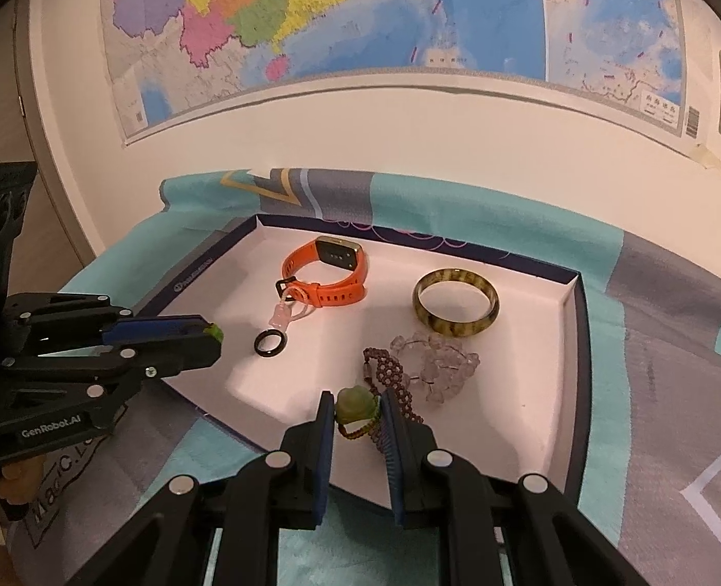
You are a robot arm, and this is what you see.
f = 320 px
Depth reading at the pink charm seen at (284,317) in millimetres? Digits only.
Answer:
218
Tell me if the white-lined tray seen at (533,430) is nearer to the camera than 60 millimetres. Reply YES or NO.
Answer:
NO.
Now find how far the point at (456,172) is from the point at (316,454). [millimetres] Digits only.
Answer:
277
